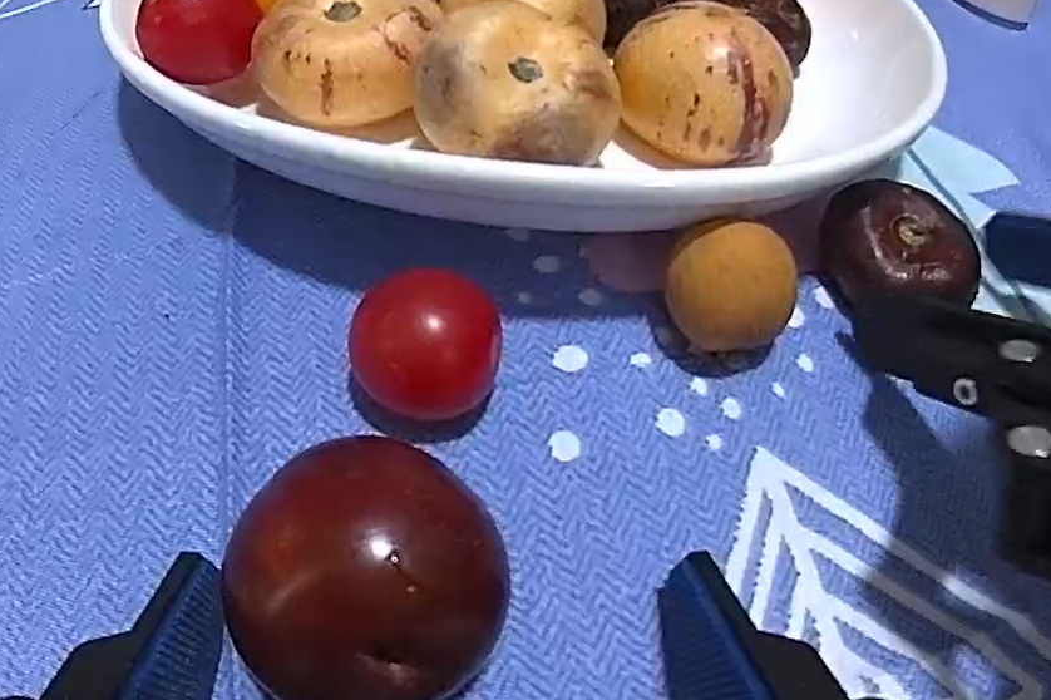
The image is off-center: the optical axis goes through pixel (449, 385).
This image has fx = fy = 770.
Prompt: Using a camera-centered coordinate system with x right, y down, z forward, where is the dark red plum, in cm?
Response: [-0.9, 2.6, 9.3]

